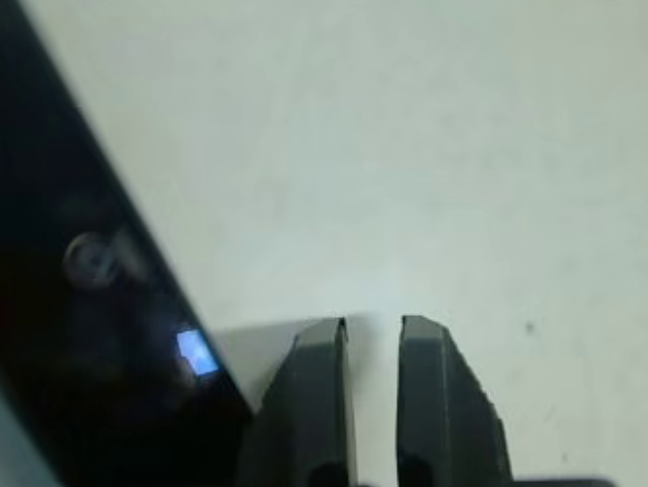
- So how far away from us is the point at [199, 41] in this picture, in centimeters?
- 11.5 cm
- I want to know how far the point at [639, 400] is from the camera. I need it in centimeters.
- 16.2 cm
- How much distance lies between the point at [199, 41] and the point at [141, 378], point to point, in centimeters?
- 6.1 cm
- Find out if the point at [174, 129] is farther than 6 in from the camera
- nope
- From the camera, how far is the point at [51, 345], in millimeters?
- 94 mm
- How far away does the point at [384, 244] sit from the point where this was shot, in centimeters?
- 12.7 cm
